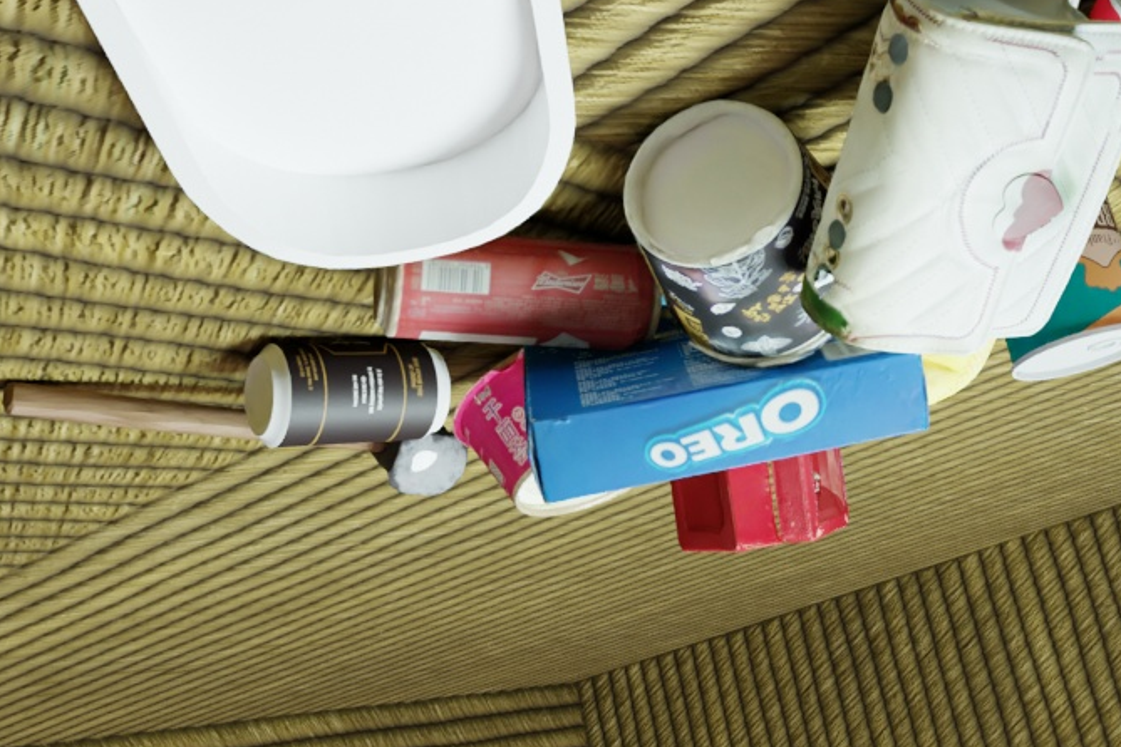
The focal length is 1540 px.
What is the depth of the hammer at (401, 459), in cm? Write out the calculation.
Opposite edges: (5, 410), (463, 468)
Actual size across the line of sight ≈ 33.4 cm
Size in the image = √((463 - 5)² + (468 - 410)²) = 462 px
Distance from the camera = focal length · actual size / size in the image = 1540 · 33.4 / 462 = 111.3 cm
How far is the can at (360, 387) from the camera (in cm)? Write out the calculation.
Opposite edges: (243, 394), (451, 385)
Actual size across the line of sight ≈ 14.7 cm
Size in the image = √((451 - 243)² + (394 - 385)²) = 208 px
Distance from the camera = focal length · actual size / size in the image = 1540 · 14.7 / 208 = 108.8 cm
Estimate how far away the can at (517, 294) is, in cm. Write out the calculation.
Opposite edges: (378, 285), (657, 300)
Actual size across the line of sight ≈ 17.2 cm
Size in the image = √((657 - 378)² + (300 - 285)²) = 279 px
Distance from the camera = focal length · actual size / size in the image = 1540 · 17.2 / 279 = 94.9 cm
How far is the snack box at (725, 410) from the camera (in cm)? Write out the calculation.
Opposite edges: (528, 426), (922, 369)
Actual size across the line of sight ≈ 25.6 cm
Size in the image = √((922 - 528)² + (426 - 369)²) = 398 px
Distance from the camera = focal length · actual size / size in the image = 1540 · 25.6 / 398 = 99.1 cm
